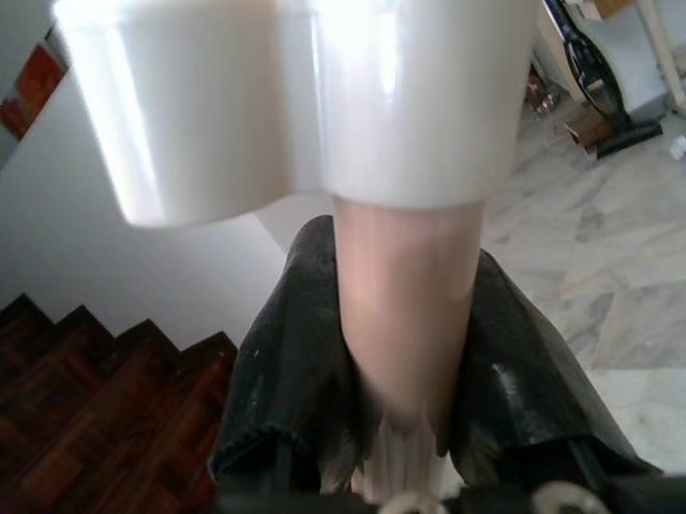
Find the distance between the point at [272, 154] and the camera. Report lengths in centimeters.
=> About 6.0 cm
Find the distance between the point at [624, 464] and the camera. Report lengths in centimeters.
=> About 6.1 cm
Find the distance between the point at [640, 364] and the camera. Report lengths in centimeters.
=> About 93.0 cm
